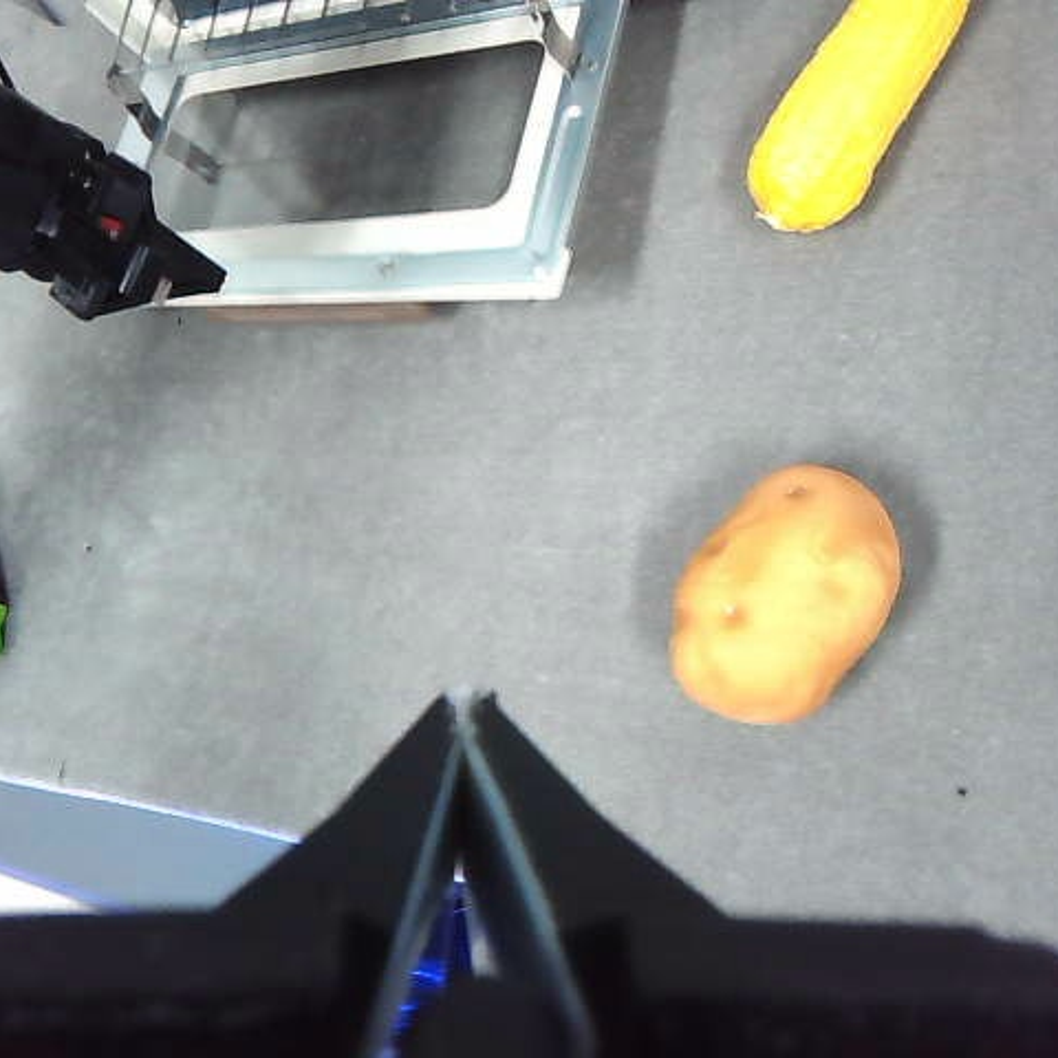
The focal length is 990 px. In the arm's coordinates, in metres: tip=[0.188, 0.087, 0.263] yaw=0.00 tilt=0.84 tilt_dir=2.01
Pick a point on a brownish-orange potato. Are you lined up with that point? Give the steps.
Brownish-orange potato: at (785, 596)
Spot straight below the gripper: (774, 843)
Error right in the image ≈ 0.019 m
Error up in the image ≈ 0.072 m
Image right, in the arm's axes = (cos(yaw), sin(yaw)) = (cos(0.00), sin(0.00)) = (1.000, 0.000)
Image up, in the arm's axes = (-sin(yaw), cos(yaw)) = (0.000, 1.000)
Move = error right × image right + error up × image up = 0.019 × (1.000, 0.000) + 0.072 × (0.000, 1.000) = (0.019, 0.072) m
New position = tip + move = (0.188, 0.087) + (0.019, 0.072) = (0.207, 0.159) m
Length of the move = √(0.019² + 0.072²) = 0.074 m
Lined up (within 0.02 m)? 0.074 ≥ 0.02, so no
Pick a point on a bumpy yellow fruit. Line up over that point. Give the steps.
Bumpy yellow fruit: at (829, 133)
Spot straight below the gripper: (774, 843)
Error right in the image ≈ 0.052 m
Error up in the image ≈ 0.248 m
Image right, in the arm's axes = (cos(yaw), sin(yaw)) = (cos(0.00), sin(0.00)) = (1.000, 0.000)
Image up, in the arm's axes = (-sin(yaw), cos(yaw)) = (0.000, 1.000)
Move = error right × image right + error up × image up = 0.052 × (1.000, 0.000) + 0.248 × (0.000, 1.000) = (0.052, 0.248) m
New position = tip + move = (0.188, 0.087) + (0.052, 0.248) = (0.240, 0.335) m
Length of the move = √(0.052² + 0.248²) = 0.253 m
Lined up before the move (within 0.02 m)? 0.253 ≥ 0.02, so no
